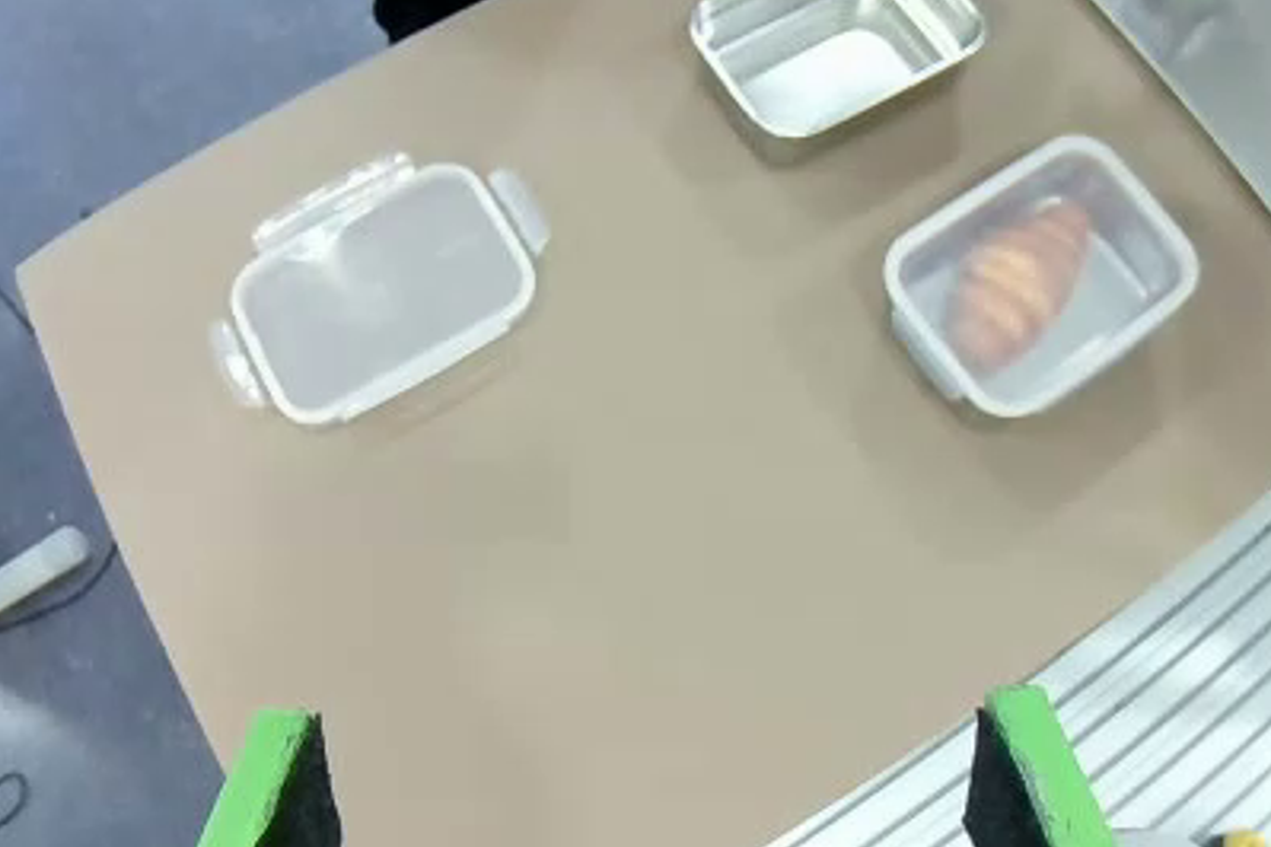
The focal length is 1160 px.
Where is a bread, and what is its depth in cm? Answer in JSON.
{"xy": [1017, 278], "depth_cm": 69.8}
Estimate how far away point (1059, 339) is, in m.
0.729
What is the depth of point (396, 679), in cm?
66.4
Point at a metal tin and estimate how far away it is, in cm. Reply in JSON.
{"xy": [855, 23], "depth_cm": 81.3}
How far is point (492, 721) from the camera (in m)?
0.658
